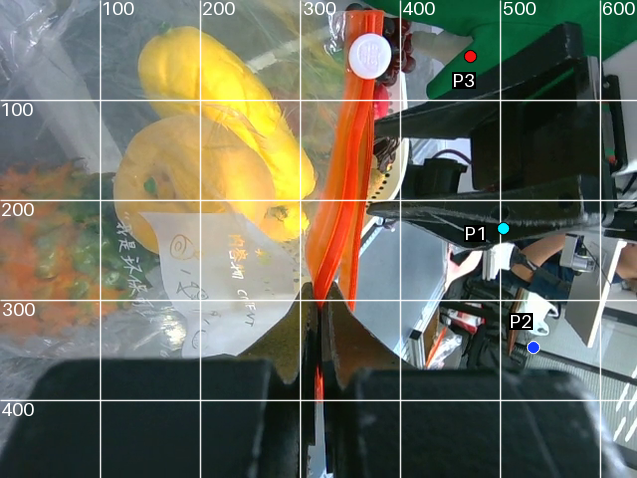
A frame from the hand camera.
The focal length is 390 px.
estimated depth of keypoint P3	0.3 metres
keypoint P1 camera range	0.2 metres
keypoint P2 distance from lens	2.8 metres
